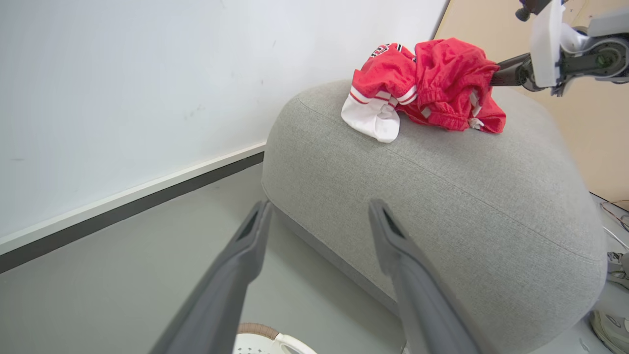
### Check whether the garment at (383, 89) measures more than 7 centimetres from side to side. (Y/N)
Y

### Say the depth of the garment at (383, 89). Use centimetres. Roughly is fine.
roughly 34 centimetres

